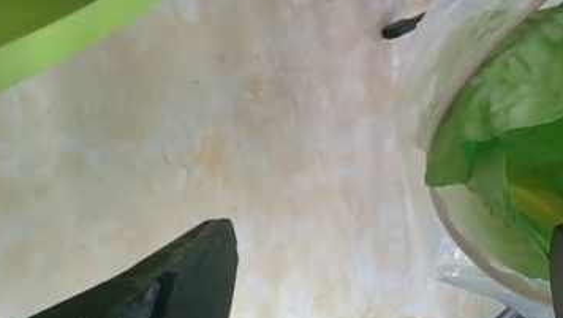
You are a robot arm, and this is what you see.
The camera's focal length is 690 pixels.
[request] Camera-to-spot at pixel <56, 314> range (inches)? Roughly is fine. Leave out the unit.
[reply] 4
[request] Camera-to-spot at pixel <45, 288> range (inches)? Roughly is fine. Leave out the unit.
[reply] 10
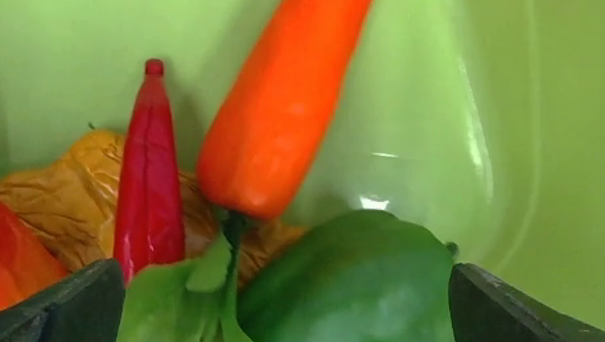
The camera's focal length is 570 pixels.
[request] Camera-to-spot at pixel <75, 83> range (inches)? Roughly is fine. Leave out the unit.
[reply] 9
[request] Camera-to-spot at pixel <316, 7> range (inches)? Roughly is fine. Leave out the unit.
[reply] 9
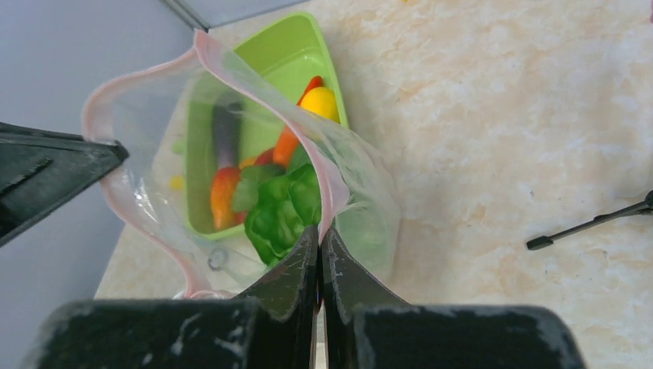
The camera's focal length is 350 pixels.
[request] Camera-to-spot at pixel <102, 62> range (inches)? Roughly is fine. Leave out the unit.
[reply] 29
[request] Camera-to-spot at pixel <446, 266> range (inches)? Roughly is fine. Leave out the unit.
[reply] 15
